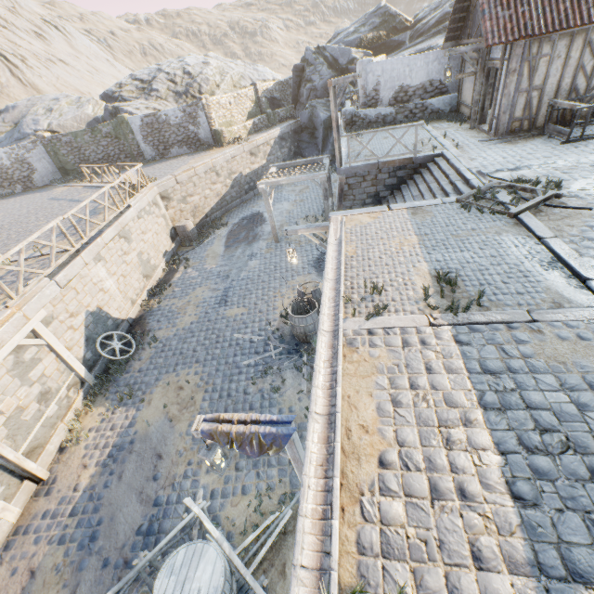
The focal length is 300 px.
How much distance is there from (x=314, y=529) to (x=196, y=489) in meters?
4.81

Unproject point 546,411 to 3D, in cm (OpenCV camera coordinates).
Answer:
(284, 131, 338)

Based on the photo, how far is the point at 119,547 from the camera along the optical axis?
236 inches

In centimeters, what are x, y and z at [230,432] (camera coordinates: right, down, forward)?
(-93, 189, 416)

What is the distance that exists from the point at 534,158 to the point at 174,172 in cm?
1754

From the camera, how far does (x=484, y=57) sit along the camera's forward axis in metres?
11.6

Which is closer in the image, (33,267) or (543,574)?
(543,574)

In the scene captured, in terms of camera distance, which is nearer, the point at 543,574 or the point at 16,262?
the point at 543,574

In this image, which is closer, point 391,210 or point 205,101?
point 391,210

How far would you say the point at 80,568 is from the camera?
5.84 meters

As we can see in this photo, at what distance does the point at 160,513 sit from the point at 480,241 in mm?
8951

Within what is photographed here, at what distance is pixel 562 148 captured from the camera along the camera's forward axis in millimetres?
9406

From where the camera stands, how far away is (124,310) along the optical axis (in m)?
11.9

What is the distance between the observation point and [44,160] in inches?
894

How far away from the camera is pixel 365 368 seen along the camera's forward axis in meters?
4.31

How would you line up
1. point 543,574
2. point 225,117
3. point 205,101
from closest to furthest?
point 543,574, point 205,101, point 225,117

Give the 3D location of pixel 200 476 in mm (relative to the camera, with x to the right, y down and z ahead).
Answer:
(-2218, 4108, 6793)

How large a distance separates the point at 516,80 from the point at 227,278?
511 inches

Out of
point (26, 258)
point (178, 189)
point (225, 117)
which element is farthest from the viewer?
point (225, 117)

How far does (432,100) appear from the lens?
51.1ft

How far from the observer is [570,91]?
10.2 metres

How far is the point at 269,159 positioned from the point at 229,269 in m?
12.9

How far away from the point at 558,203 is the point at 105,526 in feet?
40.6
